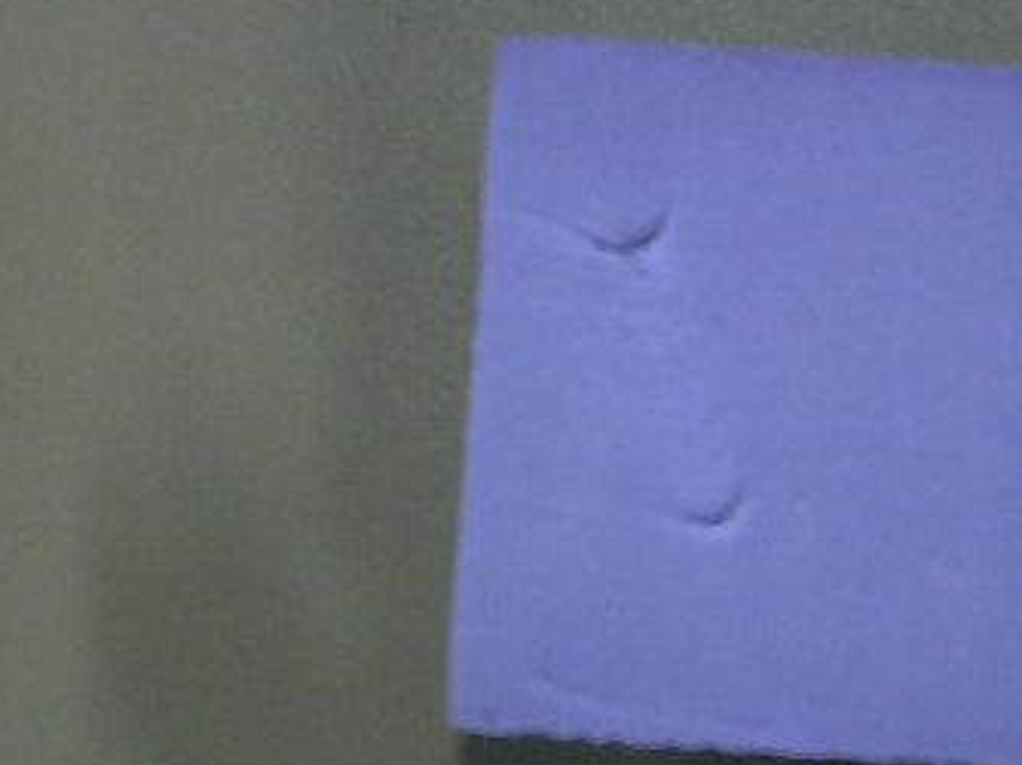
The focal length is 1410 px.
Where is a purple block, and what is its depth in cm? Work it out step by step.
Location: (824, 448)
Edges: (803, 753), (851, 60)
Span in the image = √((851 − 803)² + (753 − 60)²) = 695 px
Physical span ≈ 5.9 cm
Distance = focal length × physical span / span in the image = 1410 × 5.9 / 695 = 12.0 cm
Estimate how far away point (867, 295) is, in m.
0.12
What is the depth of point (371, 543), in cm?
18.1
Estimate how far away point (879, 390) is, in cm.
12.1
